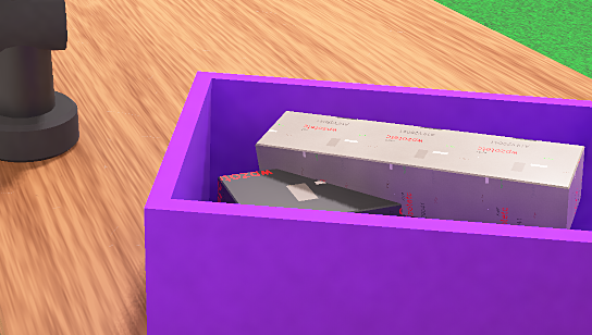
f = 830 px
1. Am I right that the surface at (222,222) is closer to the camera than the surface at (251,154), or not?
Yes
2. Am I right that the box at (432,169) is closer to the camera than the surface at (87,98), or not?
Yes
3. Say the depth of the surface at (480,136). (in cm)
From where the picture was taken, the surface at (480,136) is about 50.9 cm away.
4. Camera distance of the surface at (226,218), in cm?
From the viewpoint of this photo, the surface at (226,218) is 42.7 cm away.
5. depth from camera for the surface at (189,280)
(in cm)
The scene depth at the surface at (189,280) is 44.6 cm.
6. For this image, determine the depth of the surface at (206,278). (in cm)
In camera coordinates, the surface at (206,278) has a depth of 44.5 cm.
